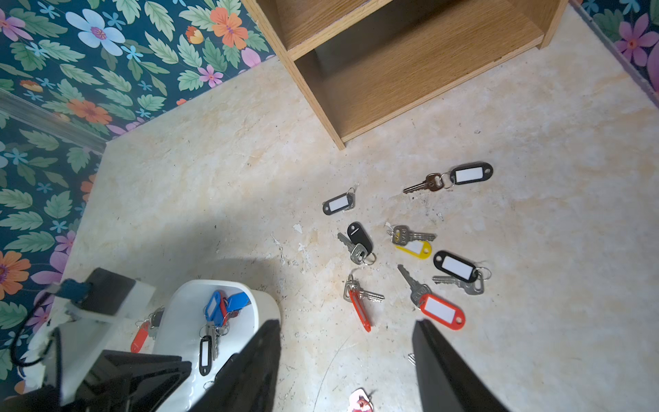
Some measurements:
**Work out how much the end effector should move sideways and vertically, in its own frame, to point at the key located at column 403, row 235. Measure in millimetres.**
82 right and 83 down

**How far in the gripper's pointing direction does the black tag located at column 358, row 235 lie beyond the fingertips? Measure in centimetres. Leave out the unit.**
20.5

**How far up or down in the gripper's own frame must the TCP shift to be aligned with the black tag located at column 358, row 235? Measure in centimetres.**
9.5 down

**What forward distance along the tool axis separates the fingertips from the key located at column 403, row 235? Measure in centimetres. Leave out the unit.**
18.9

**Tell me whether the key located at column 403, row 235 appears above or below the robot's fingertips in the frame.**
above

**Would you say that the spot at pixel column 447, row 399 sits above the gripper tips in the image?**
no

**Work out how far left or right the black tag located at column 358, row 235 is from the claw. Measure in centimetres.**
2.4 right

